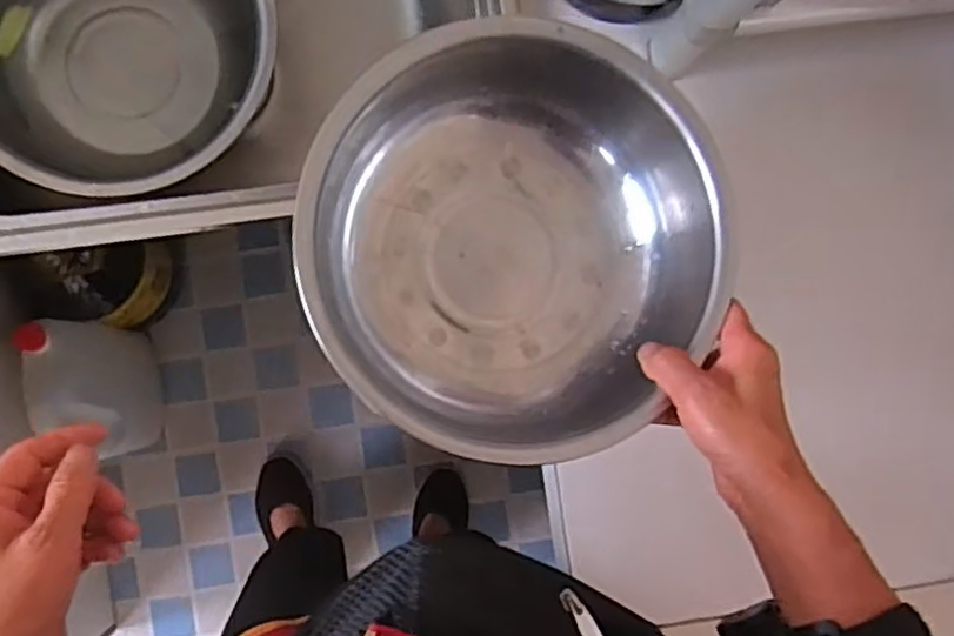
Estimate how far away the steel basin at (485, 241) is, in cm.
48.7
